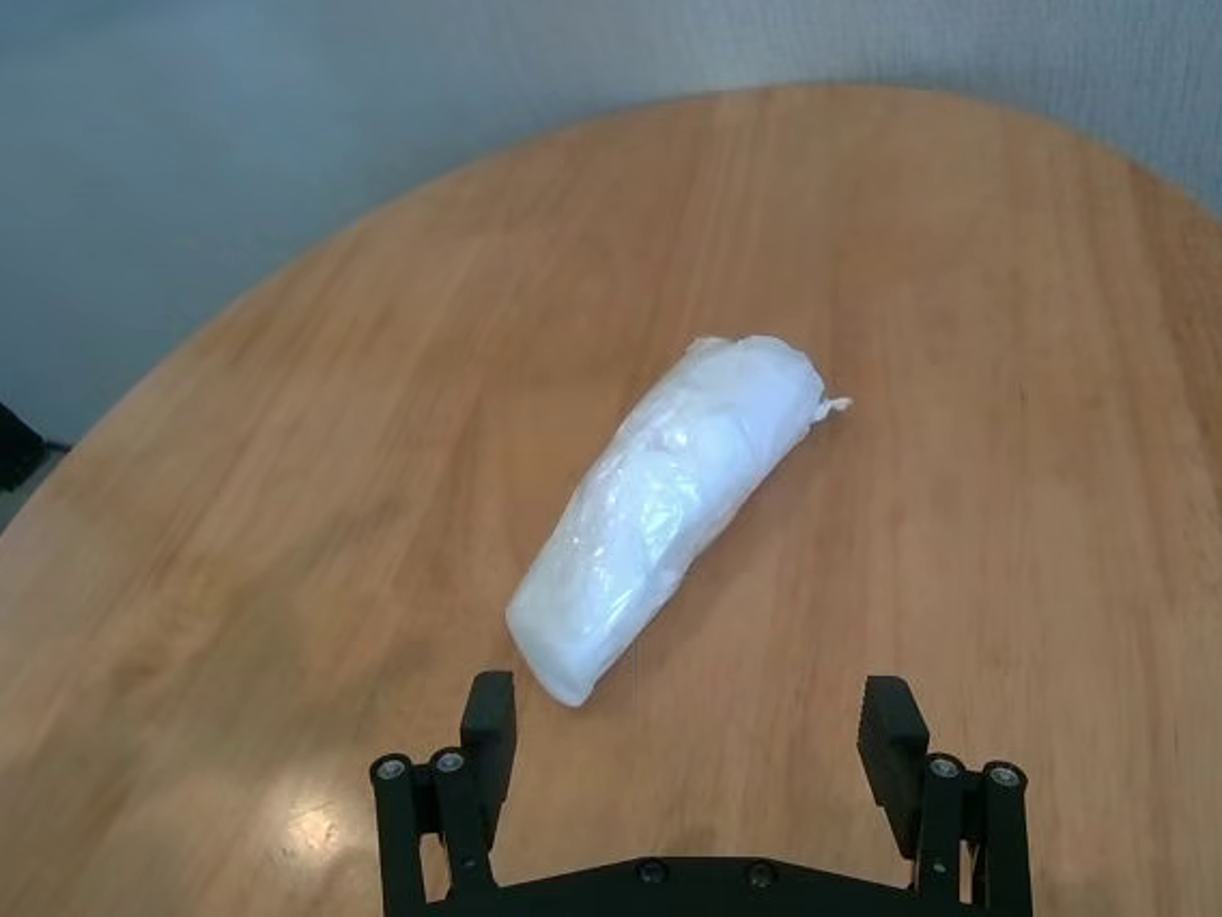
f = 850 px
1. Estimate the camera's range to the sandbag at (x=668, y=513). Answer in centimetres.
26
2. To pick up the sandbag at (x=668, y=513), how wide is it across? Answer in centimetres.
4
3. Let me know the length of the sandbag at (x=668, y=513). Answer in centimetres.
13
